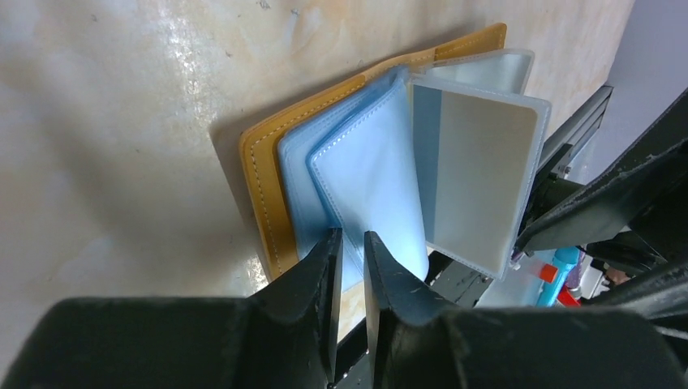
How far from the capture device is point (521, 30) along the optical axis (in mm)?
233

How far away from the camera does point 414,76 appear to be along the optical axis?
0.492 feet

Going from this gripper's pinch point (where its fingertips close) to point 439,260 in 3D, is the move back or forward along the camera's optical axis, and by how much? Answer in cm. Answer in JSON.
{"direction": "forward", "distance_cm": 13.8}

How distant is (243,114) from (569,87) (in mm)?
400

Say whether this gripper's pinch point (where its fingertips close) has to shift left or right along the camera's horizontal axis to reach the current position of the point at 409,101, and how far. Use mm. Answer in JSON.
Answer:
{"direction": "right", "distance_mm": 26}

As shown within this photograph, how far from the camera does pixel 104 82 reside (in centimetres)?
7.8

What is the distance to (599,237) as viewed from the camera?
0.524ft

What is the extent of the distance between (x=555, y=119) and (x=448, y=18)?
28.1cm

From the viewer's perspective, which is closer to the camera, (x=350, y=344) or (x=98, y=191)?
(x=98, y=191)

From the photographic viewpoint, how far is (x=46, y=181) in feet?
0.252

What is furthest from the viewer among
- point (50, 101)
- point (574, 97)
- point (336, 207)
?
point (574, 97)

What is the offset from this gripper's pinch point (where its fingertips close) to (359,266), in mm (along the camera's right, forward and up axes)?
(5, 16, -14)

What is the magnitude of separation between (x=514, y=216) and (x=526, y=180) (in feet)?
0.060

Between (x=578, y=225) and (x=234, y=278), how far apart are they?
0.140 m

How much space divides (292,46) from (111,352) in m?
0.100

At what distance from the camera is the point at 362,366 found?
9.43 inches

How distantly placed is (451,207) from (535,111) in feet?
0.191

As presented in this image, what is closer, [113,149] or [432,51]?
[113,149]

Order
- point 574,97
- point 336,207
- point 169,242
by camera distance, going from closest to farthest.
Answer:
point 169,242 → point 336,207 → point 574,97

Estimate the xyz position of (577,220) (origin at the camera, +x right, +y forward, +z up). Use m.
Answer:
(0.094, 0.144, -0.011)

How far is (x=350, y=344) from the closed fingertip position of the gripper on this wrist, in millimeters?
112

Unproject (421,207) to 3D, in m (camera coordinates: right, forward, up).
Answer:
(0.037, 0.179, -0.006)

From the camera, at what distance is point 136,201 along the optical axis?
0.092 meters

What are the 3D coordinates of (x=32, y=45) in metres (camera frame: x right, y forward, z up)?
(-0.062, 0.068, 0.029)

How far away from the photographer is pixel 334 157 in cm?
12.7

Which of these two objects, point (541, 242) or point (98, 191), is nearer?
point (98, 191)

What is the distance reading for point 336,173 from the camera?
0.130 meters
